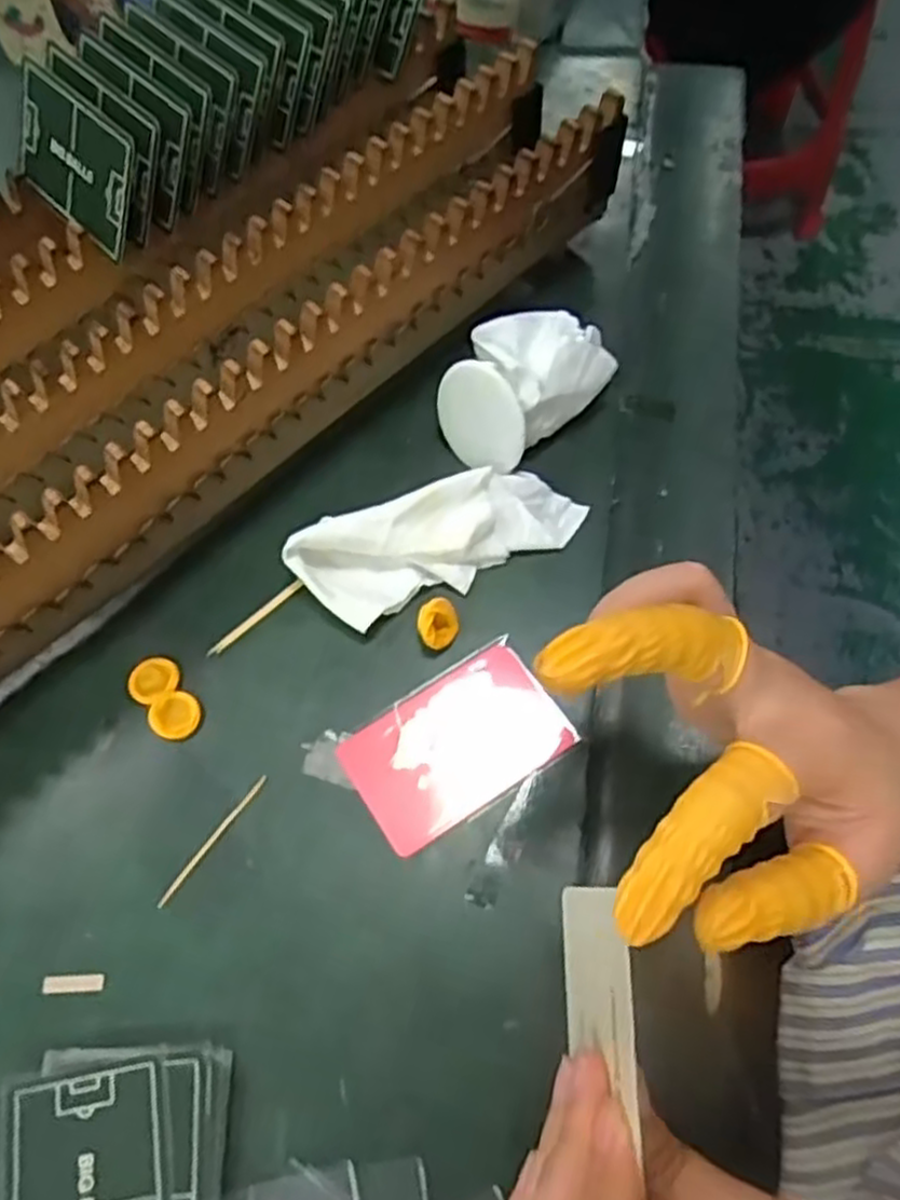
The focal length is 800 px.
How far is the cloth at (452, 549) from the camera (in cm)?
35.7
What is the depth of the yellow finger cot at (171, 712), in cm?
33.9
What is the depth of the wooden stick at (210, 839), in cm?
32.1
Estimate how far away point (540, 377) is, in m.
0.36
